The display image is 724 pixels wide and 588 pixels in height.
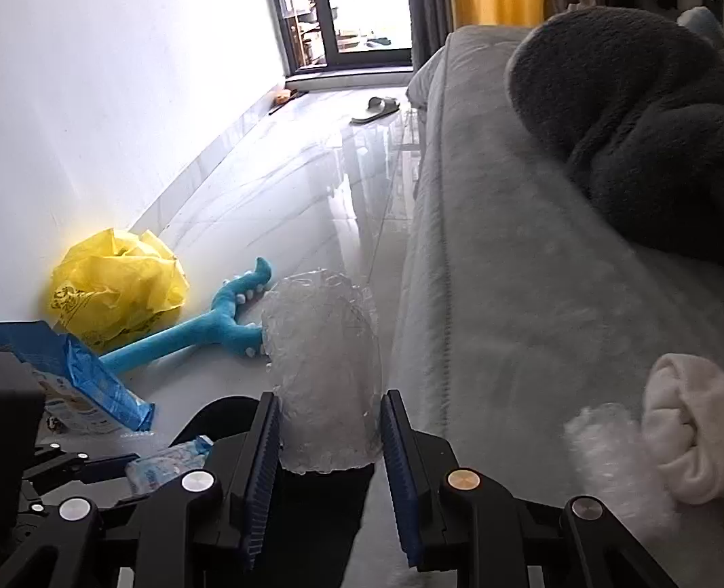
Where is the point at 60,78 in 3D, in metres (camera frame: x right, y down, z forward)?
(-0.732, -0.540, 0.724)

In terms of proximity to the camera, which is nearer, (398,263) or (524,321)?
(524,321)

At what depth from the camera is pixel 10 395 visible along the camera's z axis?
0.132m

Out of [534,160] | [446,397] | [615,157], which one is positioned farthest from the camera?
[534,160]

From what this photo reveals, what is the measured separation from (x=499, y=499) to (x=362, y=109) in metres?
1.827

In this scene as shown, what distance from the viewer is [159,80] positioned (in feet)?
3.625

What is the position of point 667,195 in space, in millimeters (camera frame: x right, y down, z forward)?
(221, -69, 234)

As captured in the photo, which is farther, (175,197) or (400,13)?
(400,13)

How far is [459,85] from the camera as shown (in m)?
0.588

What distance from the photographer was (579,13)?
0.269 metres

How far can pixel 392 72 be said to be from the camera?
1884 millimetres

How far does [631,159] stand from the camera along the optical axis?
0.240m

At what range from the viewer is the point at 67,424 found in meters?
0.624

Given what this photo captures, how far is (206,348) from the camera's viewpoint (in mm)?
834

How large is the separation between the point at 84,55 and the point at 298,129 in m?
0.967

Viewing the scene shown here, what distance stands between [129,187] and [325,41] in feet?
4.896

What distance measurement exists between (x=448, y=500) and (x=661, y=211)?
284 mm

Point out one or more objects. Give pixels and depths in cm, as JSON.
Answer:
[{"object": "bubble-wrap wad", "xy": [321, 373], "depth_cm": 11.9}, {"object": "bed", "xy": [501, 312], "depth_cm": 24.4}]
